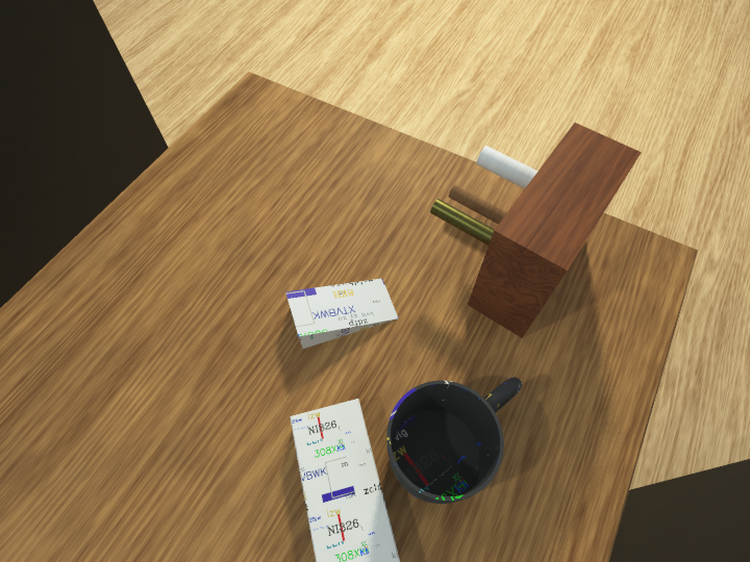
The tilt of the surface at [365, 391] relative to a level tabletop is 0°.
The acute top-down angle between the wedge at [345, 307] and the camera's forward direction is 71°.
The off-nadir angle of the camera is 29°.
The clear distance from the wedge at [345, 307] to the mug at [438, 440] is 7.7 centimetres.
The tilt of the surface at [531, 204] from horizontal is 0°.
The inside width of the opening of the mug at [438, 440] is 6.7 centimetres.
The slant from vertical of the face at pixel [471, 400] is 2°.
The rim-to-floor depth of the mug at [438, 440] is 5.3 centimetres.
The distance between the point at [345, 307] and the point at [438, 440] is 12.5 centimetres.
